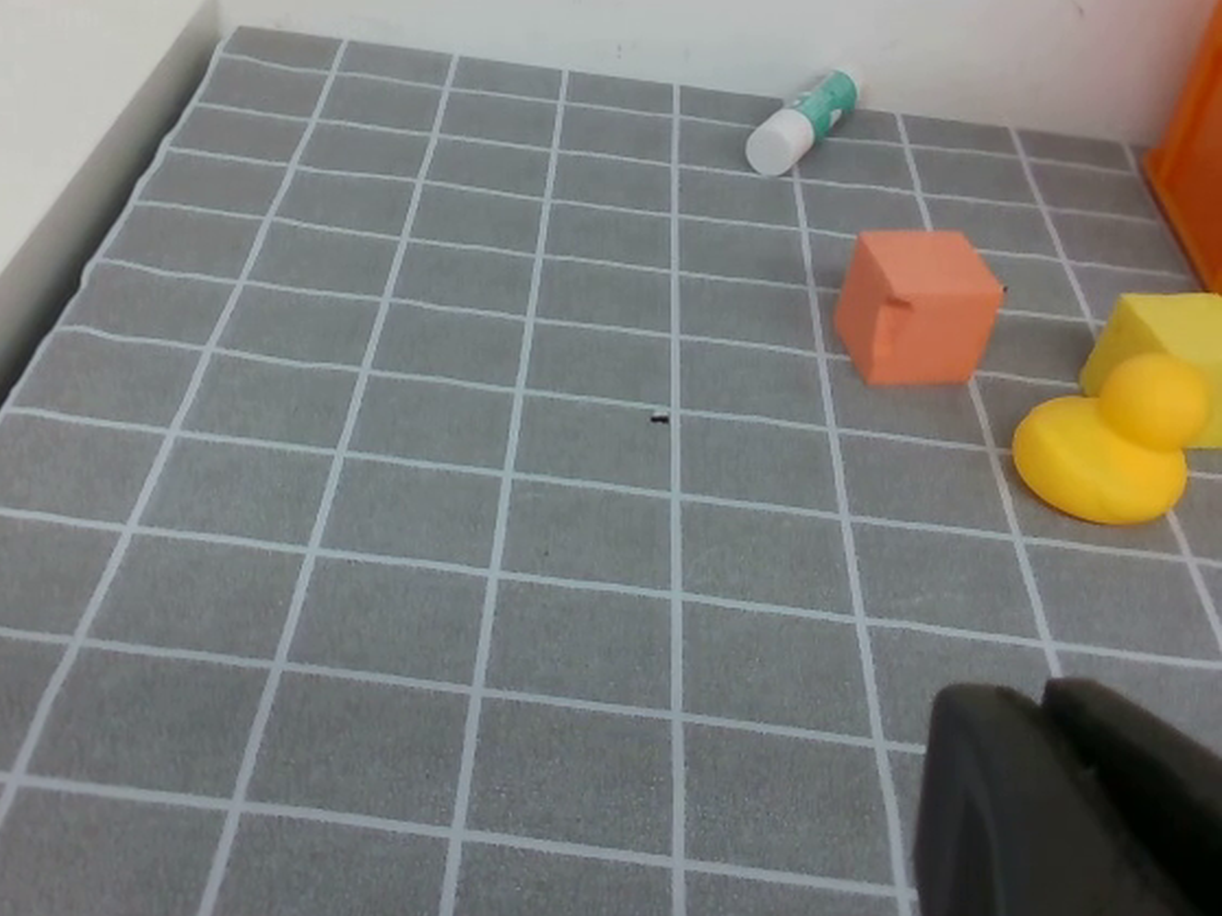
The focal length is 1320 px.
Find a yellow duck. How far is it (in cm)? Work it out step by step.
Position in the image: (1102, 460)
Opposite edges: (1098, 399), (1157, 514)
Size in the image = √((1157 − 1098)² + (514 − 399)²) = 129 px
True size ≈ 3.6 cm
Distance from the camera = focal length × true size / size in the image = 1320 × 3.6 / 129 = 36.8 cm
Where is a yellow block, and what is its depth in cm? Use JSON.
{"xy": [1181, 324], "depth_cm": 40.0}
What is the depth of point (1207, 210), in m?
0.49
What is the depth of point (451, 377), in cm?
41.0
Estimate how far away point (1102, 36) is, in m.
0.55
